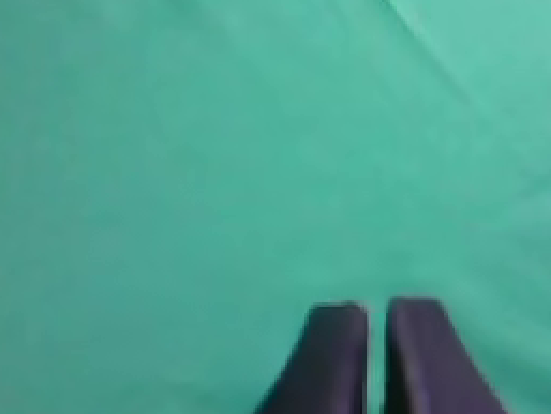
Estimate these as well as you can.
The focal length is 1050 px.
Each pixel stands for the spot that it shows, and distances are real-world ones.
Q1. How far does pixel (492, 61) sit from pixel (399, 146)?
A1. 6.1 centimeters

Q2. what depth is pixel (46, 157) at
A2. 43.4 centimeters

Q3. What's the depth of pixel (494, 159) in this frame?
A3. 42.8 centimeters

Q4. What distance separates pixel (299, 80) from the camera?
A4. 44.7 centimeters

